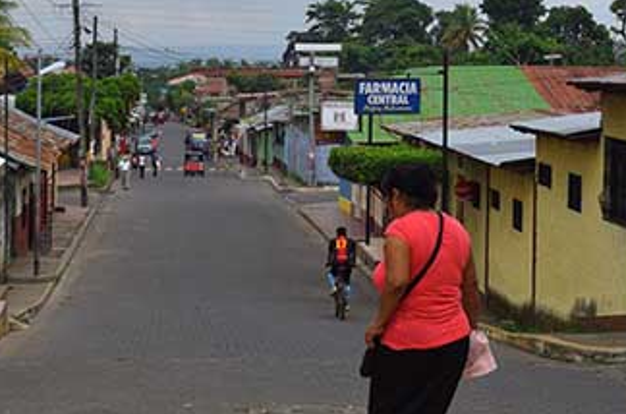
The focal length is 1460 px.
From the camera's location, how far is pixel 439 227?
6.07 metres

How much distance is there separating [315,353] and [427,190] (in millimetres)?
12523

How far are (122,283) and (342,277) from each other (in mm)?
7687

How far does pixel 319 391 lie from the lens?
12.8 meters

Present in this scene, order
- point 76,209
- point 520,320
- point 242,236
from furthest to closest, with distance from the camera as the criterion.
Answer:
point 76,209
point 242,236
point 520,320

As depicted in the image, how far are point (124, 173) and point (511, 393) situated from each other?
184 ft

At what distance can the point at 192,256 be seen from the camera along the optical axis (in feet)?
120

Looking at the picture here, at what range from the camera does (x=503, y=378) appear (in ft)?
48.0

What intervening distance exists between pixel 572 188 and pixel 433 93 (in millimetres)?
30485

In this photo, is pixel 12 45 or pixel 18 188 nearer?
pixel 18 188

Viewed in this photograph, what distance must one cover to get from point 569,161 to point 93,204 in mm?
36790

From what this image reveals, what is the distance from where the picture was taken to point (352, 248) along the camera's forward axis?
81.8 feet

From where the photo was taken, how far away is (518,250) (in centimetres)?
2417

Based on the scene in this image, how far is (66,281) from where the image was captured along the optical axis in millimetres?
31337

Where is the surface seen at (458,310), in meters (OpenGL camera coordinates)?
(0.61, -0.43, -6.12)

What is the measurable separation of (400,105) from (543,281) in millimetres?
17405

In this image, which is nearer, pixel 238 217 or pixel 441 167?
pixel 441 167

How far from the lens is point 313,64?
67.9 meters

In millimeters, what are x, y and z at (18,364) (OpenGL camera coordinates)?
(-3210, -1713, -16051)

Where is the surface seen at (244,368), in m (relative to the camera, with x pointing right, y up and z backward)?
(-0.73, -1.72, -15.64)

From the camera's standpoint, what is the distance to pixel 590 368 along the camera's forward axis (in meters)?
16.7

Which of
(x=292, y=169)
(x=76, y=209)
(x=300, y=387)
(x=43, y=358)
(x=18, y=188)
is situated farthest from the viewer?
(x=292, y=169)

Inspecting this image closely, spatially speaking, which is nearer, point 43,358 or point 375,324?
point 375,324
